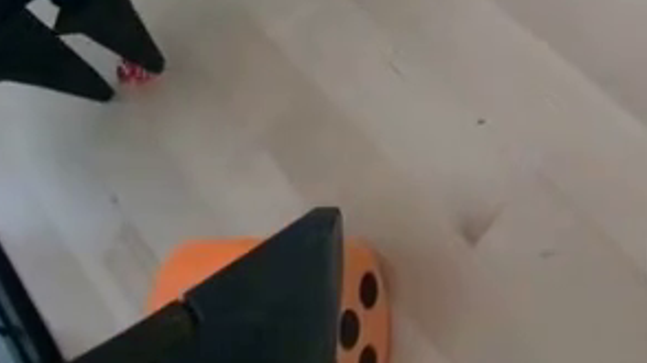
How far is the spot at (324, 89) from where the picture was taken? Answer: 386 millimeters
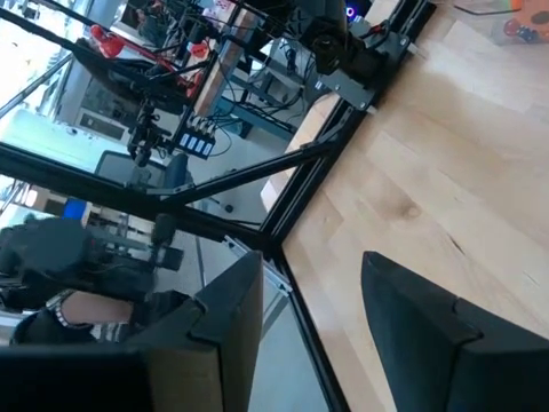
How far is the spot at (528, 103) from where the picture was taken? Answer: 370 millimeters
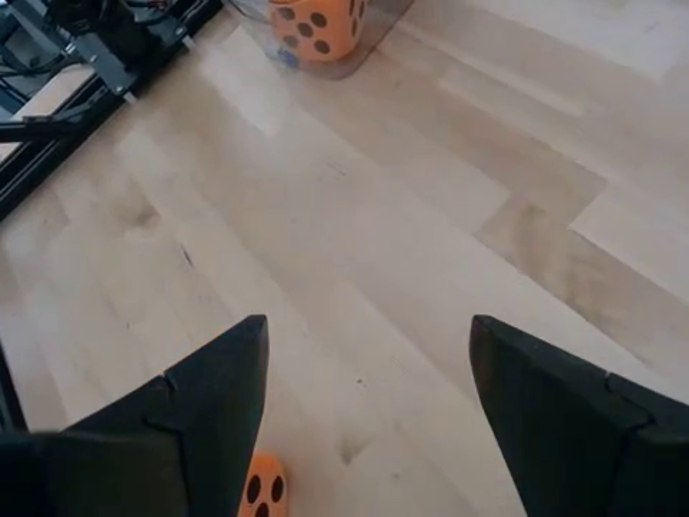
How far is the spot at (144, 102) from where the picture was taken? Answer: 591 millimeters
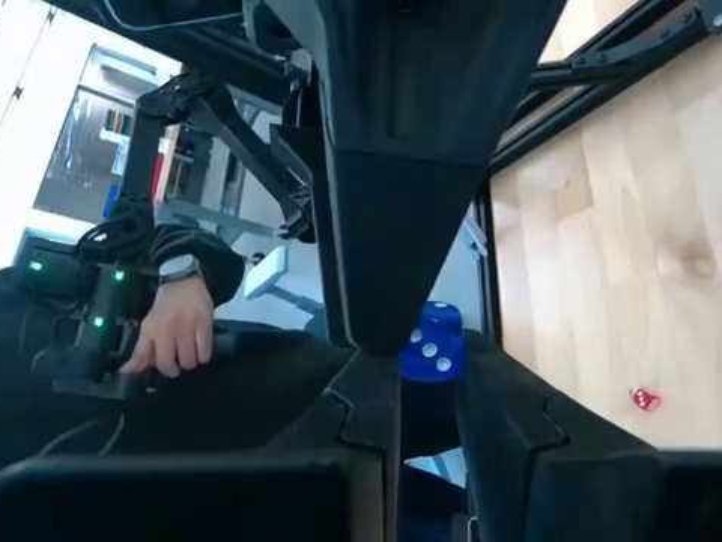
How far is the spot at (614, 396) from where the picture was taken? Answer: 418 millimeters
